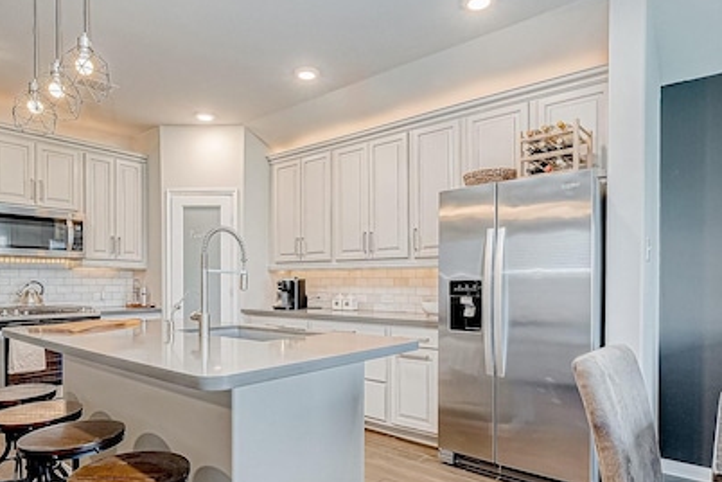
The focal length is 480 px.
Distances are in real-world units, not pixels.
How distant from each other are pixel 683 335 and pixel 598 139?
4.41 ft

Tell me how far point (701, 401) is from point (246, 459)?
2831 mm

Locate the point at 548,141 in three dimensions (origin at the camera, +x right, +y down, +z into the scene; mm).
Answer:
(1144, -594, 3079)

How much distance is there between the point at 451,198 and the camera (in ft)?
10.6

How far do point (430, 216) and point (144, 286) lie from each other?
10.4 feet

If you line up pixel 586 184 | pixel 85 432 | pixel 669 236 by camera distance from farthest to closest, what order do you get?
pixel 669 236
pixel 586 184
pixel 85 432

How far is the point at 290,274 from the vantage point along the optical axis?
5132mm

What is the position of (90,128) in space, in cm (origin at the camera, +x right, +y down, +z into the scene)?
(-290, -117, 506)

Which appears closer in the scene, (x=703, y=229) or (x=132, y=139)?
(x=703, y=229)

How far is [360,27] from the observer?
3.23 meters

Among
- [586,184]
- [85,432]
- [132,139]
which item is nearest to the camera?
[85,432]

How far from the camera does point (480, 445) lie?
2921 mm

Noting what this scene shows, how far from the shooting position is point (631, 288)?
2613mm

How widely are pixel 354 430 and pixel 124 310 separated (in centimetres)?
329

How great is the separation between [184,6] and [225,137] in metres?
2.15

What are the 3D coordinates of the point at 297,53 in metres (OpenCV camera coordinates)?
(-0.47, -1.33, 3.57)

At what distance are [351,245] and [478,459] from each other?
6.89ft

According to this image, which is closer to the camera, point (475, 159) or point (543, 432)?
point (543, 432)

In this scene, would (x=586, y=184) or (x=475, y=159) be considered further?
(x=475, y=159)

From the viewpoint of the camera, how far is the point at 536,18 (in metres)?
3.14

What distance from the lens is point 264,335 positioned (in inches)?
99.4

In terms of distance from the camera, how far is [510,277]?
2891 mm

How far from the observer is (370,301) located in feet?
14.8
